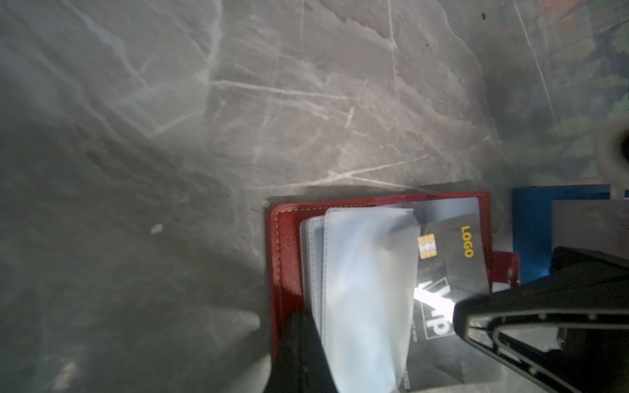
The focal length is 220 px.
Pushing the dark credit card at (452, 252) from its left side in the image, would it travel toward the edge or the middle of the photo?
The edge.
Shifting the gripper to the camera's left: is that moving closer to the dark credit card at (452, 252)?
No.
Does the part of the small blue tray at (530, 232) lie within pixel columns width / 2 to width?
Yes.
